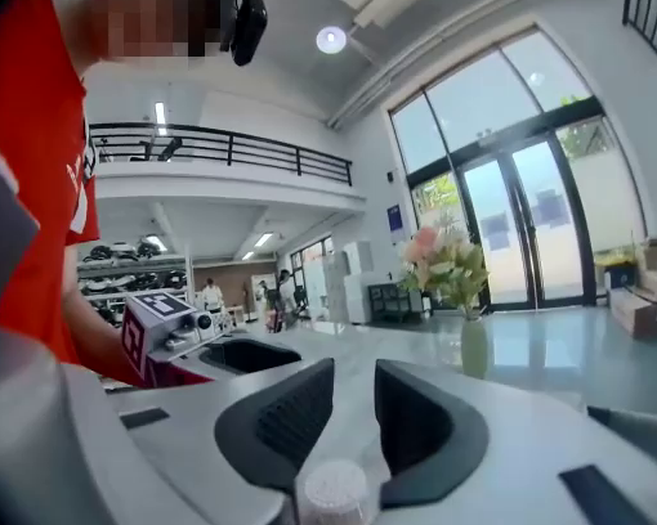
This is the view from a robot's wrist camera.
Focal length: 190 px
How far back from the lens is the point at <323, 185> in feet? 11.3ft
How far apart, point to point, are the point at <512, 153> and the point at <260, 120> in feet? 14.3ft
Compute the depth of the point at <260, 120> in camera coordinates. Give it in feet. 10.4ft
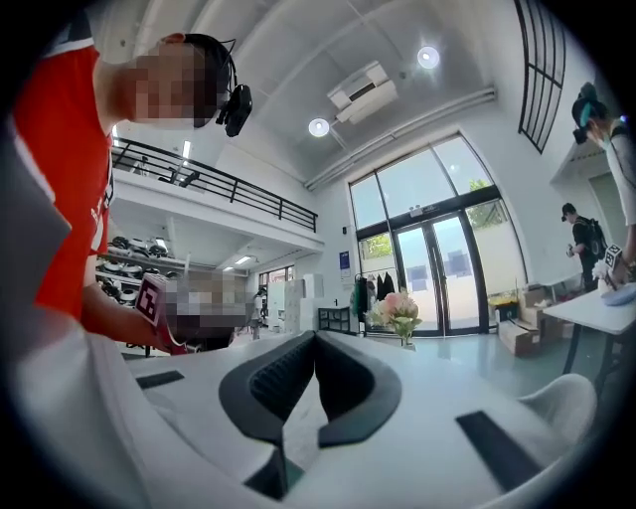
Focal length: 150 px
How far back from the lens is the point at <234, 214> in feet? 8.7ft
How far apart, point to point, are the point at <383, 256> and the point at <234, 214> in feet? 11.1ft
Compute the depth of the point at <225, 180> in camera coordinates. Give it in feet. 9.4ft
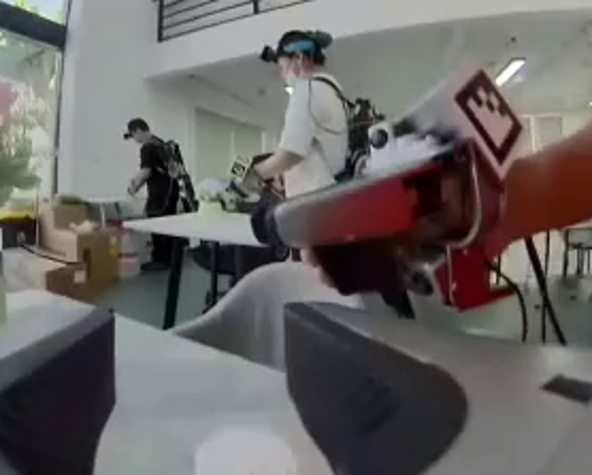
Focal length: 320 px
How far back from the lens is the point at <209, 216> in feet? 5.5ft
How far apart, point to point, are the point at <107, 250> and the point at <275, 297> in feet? 8.3ft
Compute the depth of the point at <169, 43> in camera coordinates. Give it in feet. 11.1ft
